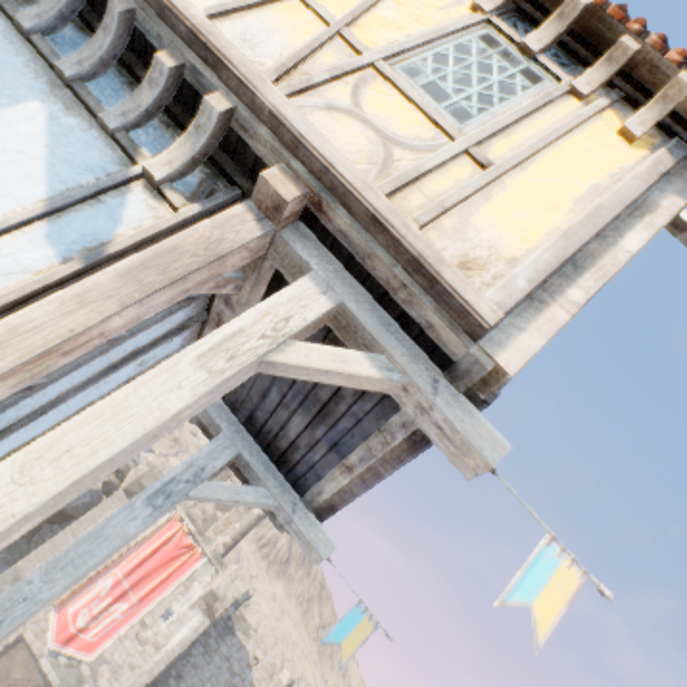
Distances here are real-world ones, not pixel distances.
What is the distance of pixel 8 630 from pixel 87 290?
10.0 ft

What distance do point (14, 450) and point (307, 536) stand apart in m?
2.62

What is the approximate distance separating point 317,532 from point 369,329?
2.84 m

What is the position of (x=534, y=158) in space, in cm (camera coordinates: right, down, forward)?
(127, -126, 419)

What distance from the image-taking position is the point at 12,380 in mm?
2772

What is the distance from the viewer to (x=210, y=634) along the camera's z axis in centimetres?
3795

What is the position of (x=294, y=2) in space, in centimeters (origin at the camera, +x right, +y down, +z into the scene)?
(-35, -241, 413)

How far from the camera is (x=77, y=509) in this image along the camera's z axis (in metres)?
35.3

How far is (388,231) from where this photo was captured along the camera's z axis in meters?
3.37

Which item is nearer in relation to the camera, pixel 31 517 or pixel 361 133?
pixel 31 517

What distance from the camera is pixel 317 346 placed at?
3.41 metres

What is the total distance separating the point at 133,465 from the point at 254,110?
40.3 meters

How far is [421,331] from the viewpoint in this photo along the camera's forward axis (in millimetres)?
3574

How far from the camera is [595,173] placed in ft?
14.3

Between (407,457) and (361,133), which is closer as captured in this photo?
(361,133)

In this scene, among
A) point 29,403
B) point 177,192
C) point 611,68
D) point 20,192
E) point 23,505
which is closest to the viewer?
point 23,505

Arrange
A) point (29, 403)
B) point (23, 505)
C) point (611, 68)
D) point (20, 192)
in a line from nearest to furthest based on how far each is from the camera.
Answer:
point (23, 505) < point (20, 192) < point (29, 403) < point (611, 68)

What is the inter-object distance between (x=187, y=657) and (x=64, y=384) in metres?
38.0

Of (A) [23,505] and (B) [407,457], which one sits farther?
(B) [407,457]

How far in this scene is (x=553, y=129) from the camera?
437 cm

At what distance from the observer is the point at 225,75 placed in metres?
3.60

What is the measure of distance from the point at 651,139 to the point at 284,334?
341 cm

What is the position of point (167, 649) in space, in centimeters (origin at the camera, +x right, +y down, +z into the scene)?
(-962, 1635, 3386)
